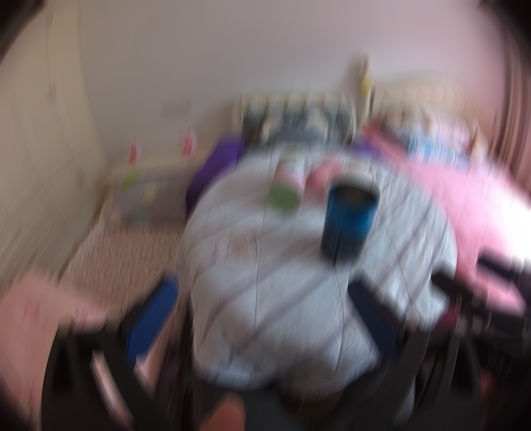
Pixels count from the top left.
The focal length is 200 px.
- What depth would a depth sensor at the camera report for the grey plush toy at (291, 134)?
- About 999 mm
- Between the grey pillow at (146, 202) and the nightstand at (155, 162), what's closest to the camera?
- The grey pillow
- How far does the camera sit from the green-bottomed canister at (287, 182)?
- About 338 mm
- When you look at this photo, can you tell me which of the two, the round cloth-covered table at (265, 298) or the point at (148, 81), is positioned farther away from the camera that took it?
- The point at (148, 81)
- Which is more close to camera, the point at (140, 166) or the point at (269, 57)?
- The point at (269, 57)
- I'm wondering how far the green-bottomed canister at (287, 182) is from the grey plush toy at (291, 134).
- About 771 mm
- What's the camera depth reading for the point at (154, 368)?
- About 404 mm
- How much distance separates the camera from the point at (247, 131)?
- About 1130 mm
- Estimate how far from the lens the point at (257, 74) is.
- About 1090 mm
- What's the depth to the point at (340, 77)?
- About 1030 mm
